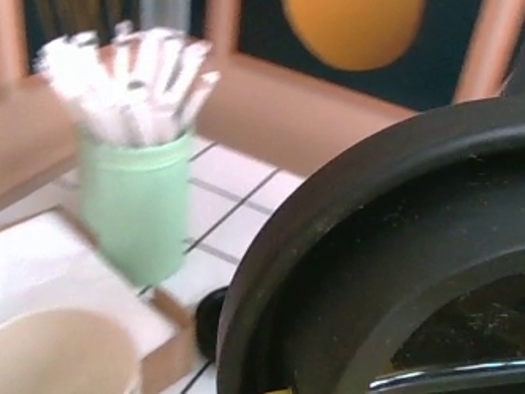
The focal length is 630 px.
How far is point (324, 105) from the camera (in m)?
0.832
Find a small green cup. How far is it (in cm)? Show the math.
Pixel: (135, 189)
Opposite edges: (80, 209), (187, 209)
Apparent span = 187 - 80 = 107 px
True span ≈ 9.8 cm
Depth = focal length * true span / apparent span = 630 * 9.8 / 107 = 57.7 cm
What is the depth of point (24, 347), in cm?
34.5
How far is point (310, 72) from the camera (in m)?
0.821
